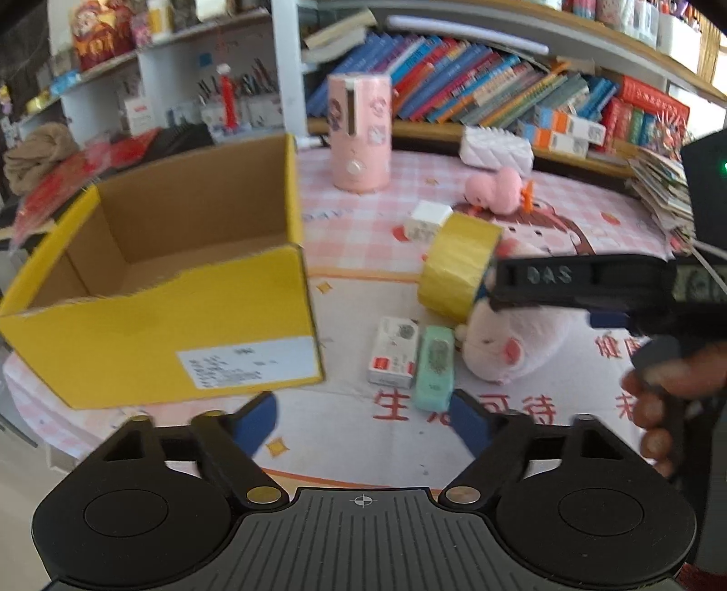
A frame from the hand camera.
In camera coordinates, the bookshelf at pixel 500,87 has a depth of 520 millimetres.
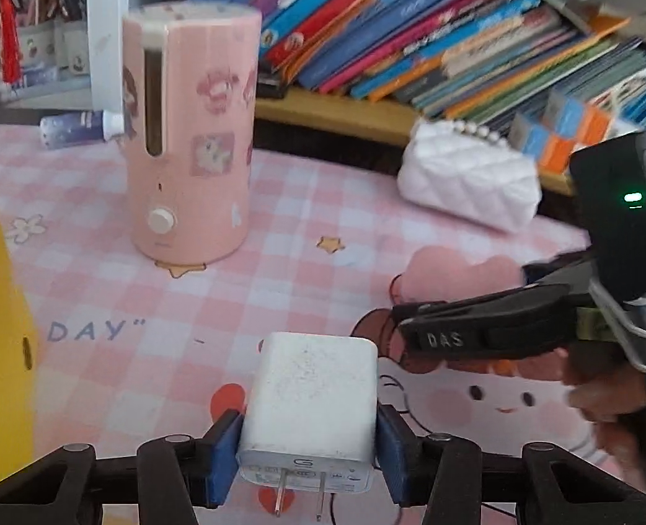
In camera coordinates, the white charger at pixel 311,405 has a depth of 131 millimetres.
